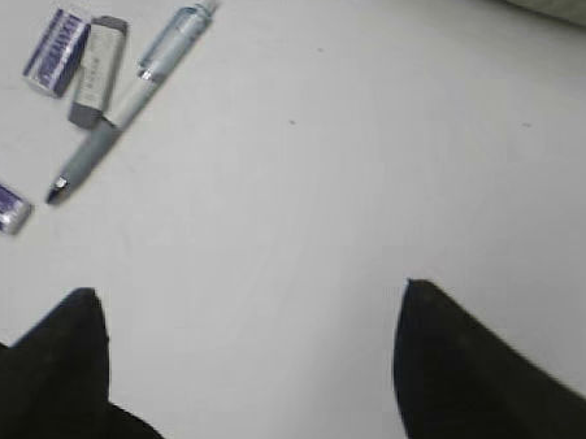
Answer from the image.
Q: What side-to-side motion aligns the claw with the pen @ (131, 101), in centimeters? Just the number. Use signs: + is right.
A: -6.0
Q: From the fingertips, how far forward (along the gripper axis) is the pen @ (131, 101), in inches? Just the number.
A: 9.1
